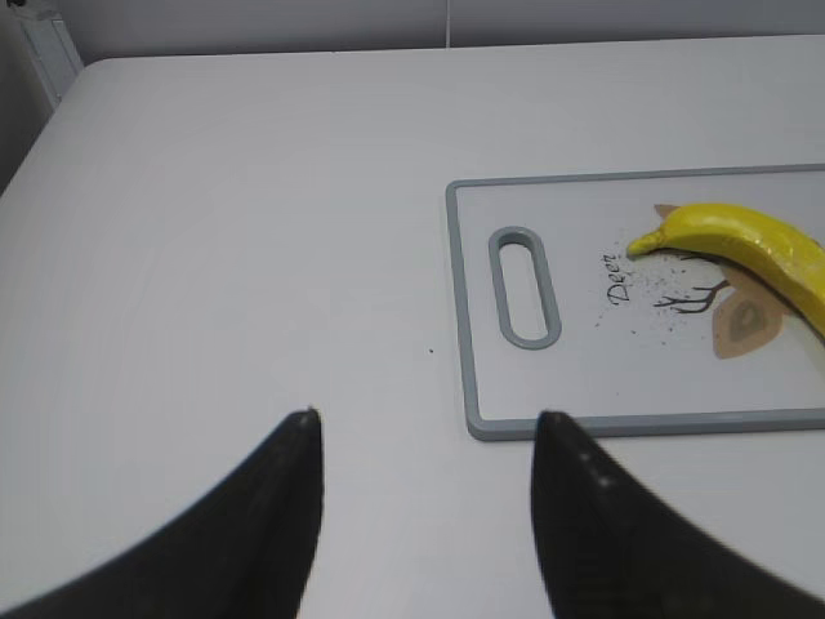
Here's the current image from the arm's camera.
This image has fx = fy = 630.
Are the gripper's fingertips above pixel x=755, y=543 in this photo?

Yes.

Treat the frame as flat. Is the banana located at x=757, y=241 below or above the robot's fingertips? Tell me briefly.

In the frame, the banana located at x=757, y=241 is above the robot's fingertips.

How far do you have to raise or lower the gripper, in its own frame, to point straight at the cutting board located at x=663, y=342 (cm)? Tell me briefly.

You'd move 10.1 centimetres down.

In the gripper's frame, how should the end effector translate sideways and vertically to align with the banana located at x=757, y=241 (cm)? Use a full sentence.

It's 22.2 centimetres to the right and 4.5 centimetres down in the gripper's frame.

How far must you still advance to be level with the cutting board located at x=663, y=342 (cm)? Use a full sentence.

Along where the gripper points, the separation between its tips and the cutting board located at x=663, y=342 is 27.0 centimetres.

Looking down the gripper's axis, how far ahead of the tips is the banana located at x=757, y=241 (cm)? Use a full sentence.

In the pointing direction, the distance still to close between the jaws and the banana located at x=757, y=241 is 30.7 centimetres.

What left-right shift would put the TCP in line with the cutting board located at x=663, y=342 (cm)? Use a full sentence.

I need to move sideways to line up with the cutting board located at x=663, y=342, and the move is 15.5 centimetres to the right.

